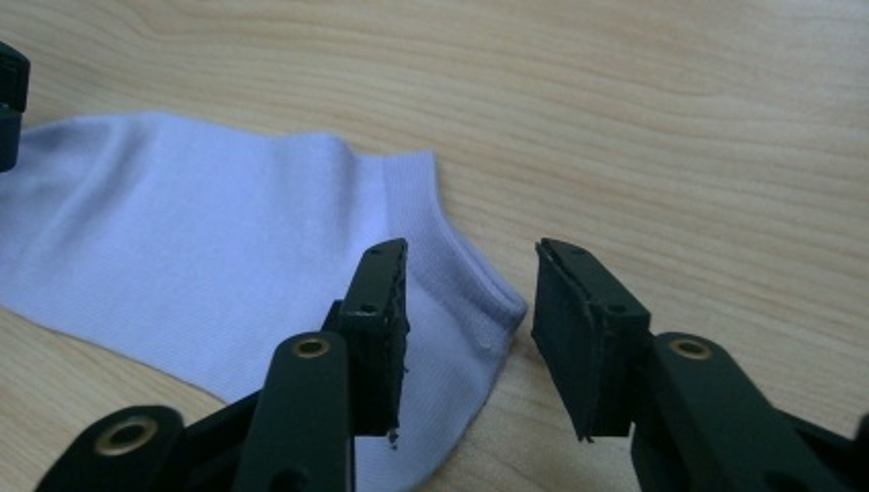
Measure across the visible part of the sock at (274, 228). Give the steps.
Actual size ≈ 8.3 cm
Edges: (194, 384), (323, 135)
Size in the image = √((323 - 194)² + (384 - 135)²) = 280 px
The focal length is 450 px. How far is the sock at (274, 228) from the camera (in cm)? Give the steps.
Depth = focal length · actual size / size in the image = 450 · 8.3 / 280 = 13.3 cm
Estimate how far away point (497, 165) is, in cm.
14.5
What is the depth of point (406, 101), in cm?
16.2
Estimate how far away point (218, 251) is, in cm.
13.7
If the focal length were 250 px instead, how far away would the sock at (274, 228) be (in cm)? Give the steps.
Depth = focal length · actual size / size in the image = 250 · 8.3 / 280 = 7.4 cm
